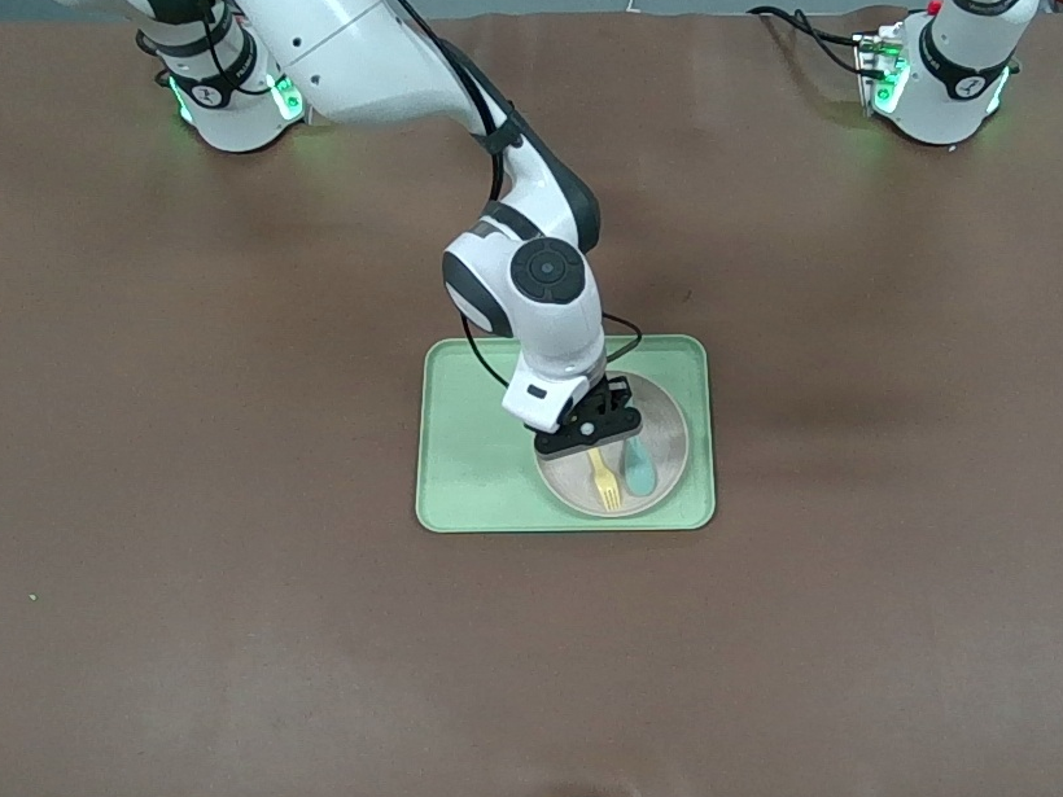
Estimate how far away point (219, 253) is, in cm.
124.7
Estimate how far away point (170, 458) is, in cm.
113.6
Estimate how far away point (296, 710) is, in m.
1.02
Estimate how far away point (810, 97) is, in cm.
132.7
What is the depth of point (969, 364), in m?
1.16
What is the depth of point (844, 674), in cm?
102.2
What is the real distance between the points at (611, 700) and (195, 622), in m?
0.52
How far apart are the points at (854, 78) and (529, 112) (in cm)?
50.9
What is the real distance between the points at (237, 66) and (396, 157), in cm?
24.3
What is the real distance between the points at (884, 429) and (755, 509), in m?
0.21
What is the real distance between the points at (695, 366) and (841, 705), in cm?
46.1
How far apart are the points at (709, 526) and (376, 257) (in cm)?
60.9
